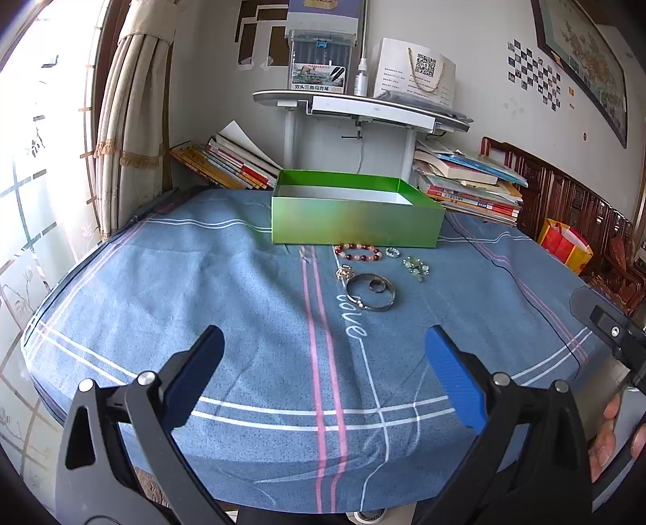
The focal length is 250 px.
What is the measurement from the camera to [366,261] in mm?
344

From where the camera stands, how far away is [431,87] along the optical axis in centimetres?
50.2

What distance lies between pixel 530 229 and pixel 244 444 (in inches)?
49.90

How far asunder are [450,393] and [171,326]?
23.4 cm

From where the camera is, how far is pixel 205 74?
52.5cm

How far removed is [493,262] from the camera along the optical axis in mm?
373

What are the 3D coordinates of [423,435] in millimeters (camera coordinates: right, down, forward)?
(73, 130, 134)

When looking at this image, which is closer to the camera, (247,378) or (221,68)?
(247,378)

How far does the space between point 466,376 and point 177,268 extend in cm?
32.7

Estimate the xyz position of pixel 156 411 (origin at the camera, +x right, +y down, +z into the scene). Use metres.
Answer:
(-0.048, 0.045, 0.049)

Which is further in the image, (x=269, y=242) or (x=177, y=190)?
(x=177, y=190)

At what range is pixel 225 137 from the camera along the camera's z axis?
50.2cm

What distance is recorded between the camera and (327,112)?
40.6 centimetres

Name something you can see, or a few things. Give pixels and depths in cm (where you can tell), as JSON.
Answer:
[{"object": "small dark ring", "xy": [377, 286]}, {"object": "box", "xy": [355, 224], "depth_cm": 36.1}, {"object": "blue cloth", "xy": [242, 291], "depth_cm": 26.3}]

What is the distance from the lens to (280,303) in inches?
9.84

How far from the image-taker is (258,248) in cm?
33.5

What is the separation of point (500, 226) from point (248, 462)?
2.258 feet

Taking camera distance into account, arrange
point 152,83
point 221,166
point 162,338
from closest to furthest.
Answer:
point 162,338 → point 152,83 → point 221,166
